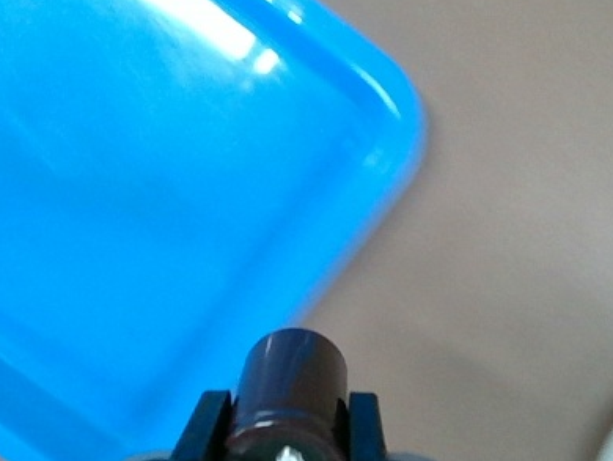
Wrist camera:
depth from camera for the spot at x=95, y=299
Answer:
Around 31.5 centimetres.
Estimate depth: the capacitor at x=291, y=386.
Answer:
Its depth is about 14.2 centimetres.
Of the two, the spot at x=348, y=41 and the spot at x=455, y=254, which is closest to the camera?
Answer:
The spot at x=348, y=41, by the look of it.
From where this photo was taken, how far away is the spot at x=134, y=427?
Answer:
The depth is 32.2 centimetres.
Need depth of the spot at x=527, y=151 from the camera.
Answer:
About 28.8 centimetres from the camera.
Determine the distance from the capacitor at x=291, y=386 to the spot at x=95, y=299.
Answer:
Estimated: 20.2 centimetres.
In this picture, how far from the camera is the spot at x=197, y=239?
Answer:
I'd estimate 30.6 centimetres.
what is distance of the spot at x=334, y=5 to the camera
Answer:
Approximately 28.4 centimetres.
